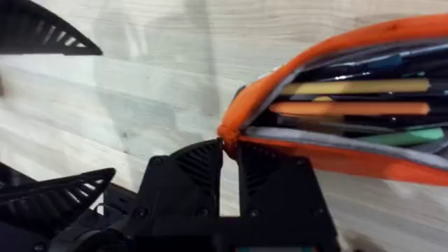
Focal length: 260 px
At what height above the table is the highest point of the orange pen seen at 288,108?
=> 1.7 inches
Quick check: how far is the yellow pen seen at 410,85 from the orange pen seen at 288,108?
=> 3.6 inches
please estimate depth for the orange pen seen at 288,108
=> 8.8 inches
